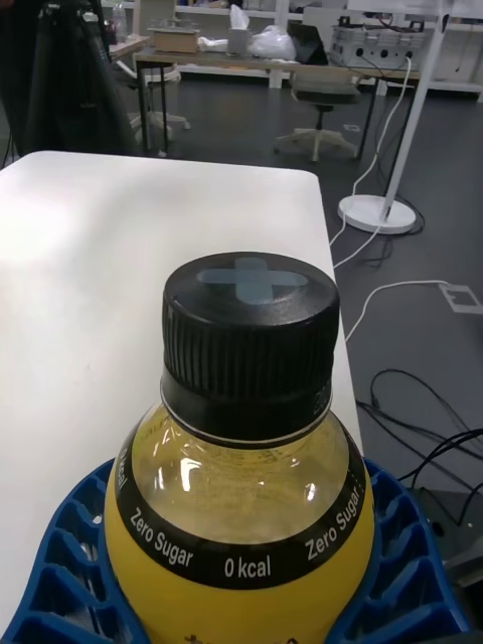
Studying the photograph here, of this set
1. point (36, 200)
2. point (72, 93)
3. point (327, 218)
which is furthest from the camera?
point (327, 218)

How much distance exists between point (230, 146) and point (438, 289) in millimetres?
2313

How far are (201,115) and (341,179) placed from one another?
2.09 m

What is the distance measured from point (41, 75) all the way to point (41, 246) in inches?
35.89

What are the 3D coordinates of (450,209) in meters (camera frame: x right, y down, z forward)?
(1.346, -0.731, 2.513)

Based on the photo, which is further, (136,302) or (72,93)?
(72,93)

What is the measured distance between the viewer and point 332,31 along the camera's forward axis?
2279mm

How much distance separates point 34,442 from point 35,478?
0.105 feet

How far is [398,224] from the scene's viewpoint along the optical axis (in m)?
2.22

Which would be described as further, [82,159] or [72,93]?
[72,93]

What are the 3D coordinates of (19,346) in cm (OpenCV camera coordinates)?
(-21.7, 2.2, 38.7)

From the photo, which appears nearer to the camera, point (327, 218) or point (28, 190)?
point (28, 190)

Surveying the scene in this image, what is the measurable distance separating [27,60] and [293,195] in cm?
145.5

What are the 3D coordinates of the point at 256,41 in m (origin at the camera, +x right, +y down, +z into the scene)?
(0.094, -1.638, 2.274)

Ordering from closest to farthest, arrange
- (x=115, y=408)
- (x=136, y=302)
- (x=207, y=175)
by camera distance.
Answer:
(x=115, y=408) → (x=136, y=302) → (x=207, y=175)

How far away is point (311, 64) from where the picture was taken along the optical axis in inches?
87.17

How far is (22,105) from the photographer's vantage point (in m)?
1.65

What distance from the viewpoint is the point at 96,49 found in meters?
1.13

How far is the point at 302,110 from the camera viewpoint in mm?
4512

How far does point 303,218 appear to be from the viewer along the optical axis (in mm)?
639

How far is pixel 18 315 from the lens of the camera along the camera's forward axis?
0.42 m

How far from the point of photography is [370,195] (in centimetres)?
252.4

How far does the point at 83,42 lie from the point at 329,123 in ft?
11.10
